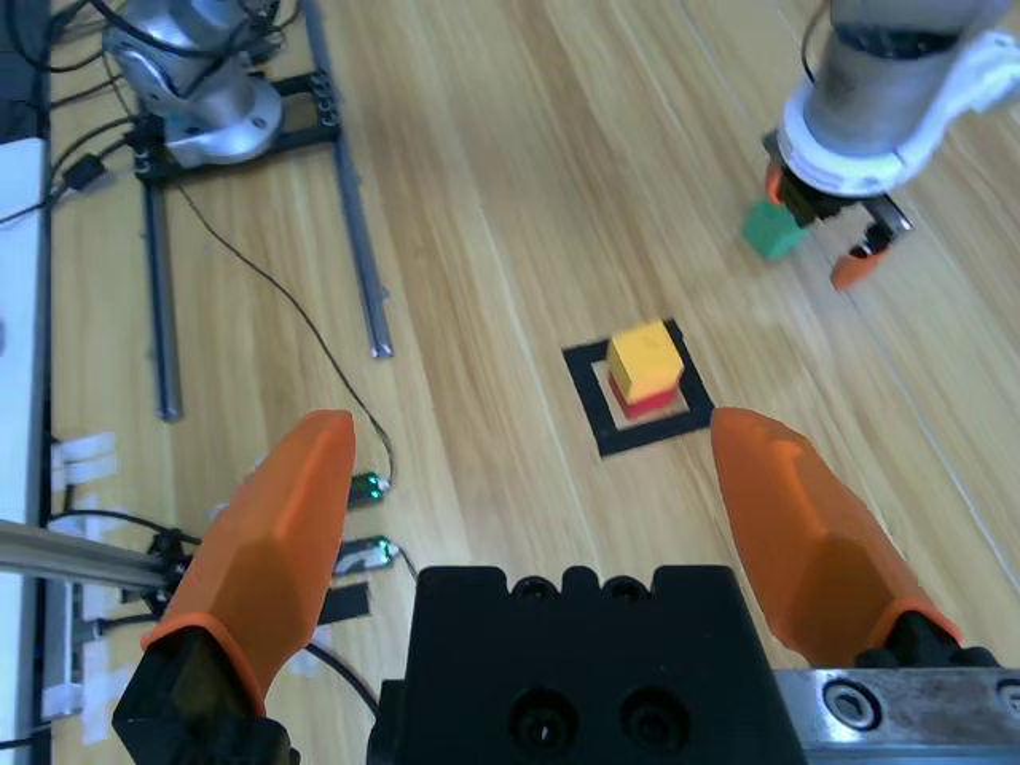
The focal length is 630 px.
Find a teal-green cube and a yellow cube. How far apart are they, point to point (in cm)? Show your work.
Teal-green cube: at (773, 231), depth ≈ 53.1 cm
Yellow cube: at (646, 365), depth ≈ 44.5 cm
Gap across the image ≈ 17.5 cm
Depth gap = 53.1 - 44.5 = 8.6 cm
Straight-line distance = √(gap across the image² + depth gap²) = √(17.5² + 8.6²) = 19.5 cm
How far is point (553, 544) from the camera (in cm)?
48.0
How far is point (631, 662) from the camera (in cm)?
7.1
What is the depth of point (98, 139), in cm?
66.1
